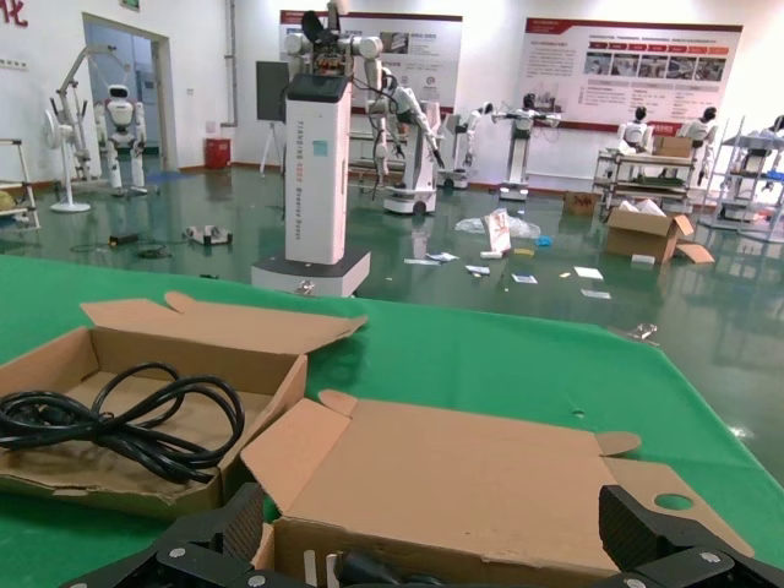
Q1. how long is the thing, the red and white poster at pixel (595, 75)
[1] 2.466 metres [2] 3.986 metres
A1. [1] 2.466 metres

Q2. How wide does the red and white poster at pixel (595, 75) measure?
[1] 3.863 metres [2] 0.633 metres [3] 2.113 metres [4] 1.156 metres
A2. [4] 1.156 metres

